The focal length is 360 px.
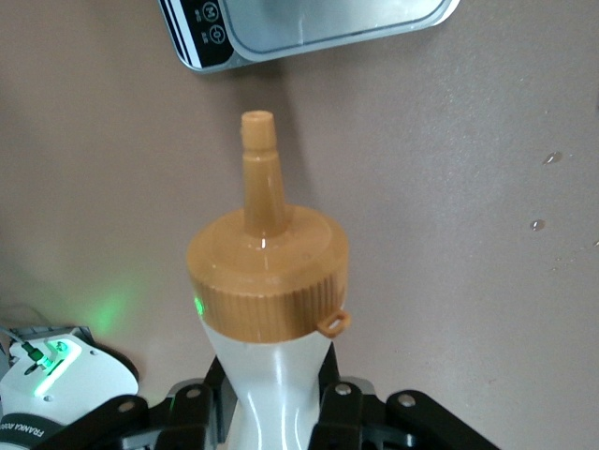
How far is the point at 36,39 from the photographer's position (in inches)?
12.32

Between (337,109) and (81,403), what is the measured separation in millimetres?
531

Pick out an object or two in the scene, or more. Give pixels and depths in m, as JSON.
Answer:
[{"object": "sauce bottle", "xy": [267, 370], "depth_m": 0.113}]

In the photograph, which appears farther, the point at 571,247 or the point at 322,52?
the point at 571,247

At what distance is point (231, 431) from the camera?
143 mm

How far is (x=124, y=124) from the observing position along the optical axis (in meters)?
0.342

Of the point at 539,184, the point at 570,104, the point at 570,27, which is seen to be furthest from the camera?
the point at 539,184

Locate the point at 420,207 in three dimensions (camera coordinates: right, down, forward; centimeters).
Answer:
(10.9, -1.7, 33.1)

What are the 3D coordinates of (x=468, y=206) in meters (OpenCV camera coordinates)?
(0.148, -0.018, 0.321)

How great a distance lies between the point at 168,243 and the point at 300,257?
0.347 m

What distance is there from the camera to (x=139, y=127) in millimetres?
341

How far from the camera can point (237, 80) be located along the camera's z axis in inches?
11.76

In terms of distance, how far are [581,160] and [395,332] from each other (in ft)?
0.828

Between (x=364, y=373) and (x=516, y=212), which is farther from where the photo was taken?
(x=364, y=373)

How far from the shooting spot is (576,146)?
27.6 cm

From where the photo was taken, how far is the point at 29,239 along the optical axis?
0.462 meters

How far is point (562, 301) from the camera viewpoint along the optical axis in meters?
0.357

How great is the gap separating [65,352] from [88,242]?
0.226 metres
